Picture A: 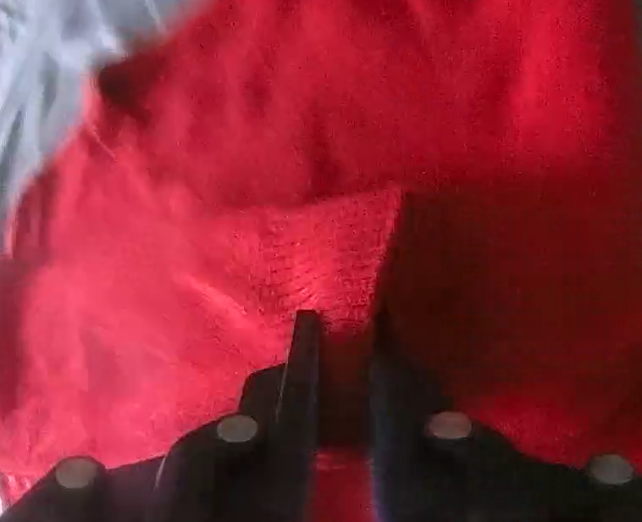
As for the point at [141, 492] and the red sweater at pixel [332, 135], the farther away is the red sweater at pixel [332, 135].
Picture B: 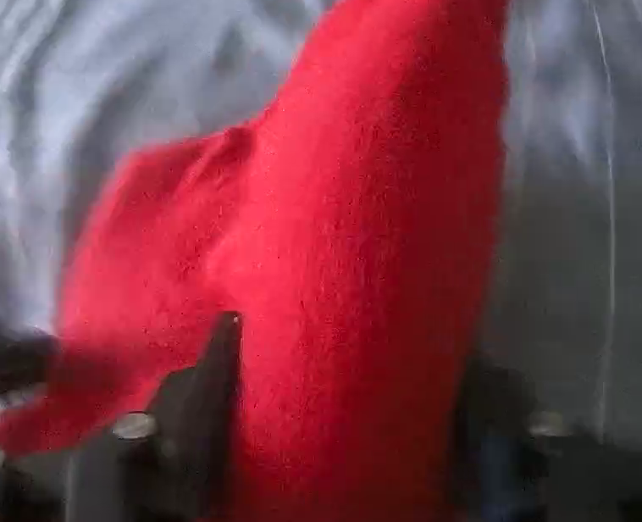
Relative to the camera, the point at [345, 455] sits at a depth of 84 mm.
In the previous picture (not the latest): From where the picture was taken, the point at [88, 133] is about 284 mm away.
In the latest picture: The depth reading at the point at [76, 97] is 329 mm.
